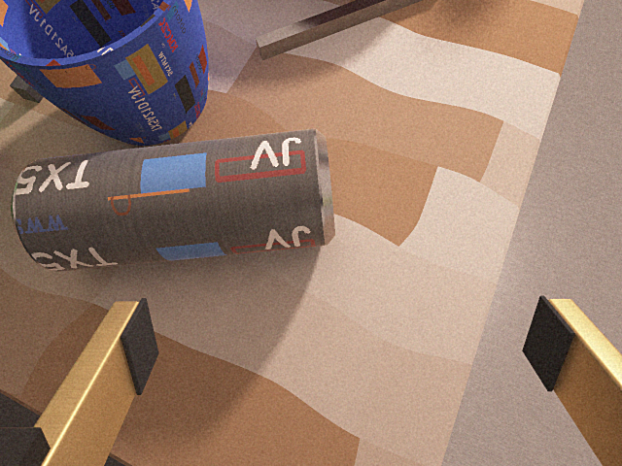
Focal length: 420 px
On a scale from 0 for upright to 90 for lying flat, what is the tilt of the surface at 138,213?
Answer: 58°
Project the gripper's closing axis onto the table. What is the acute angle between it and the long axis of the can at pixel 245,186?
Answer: 4°
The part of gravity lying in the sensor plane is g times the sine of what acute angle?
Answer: 21°
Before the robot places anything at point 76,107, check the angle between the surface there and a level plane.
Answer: 84°
